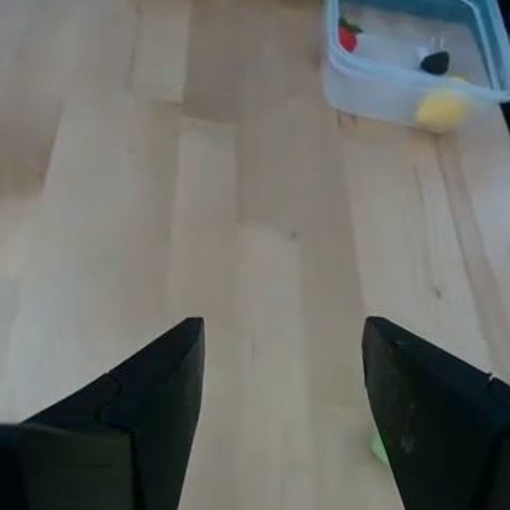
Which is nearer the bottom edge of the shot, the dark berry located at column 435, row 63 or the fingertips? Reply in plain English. The fingertips are nearer the bottom of the shot than the dark berry located at column 435, row 63.
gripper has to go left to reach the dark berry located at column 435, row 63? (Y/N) N
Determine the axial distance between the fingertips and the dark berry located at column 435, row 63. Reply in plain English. Close to 39.6cm.
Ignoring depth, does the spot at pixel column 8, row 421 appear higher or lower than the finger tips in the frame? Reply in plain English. In the frame, the spot at pixel column 8, row 421 appears lower than the finger tips.
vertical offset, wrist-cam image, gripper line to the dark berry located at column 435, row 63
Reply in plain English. About 8.5cm up.
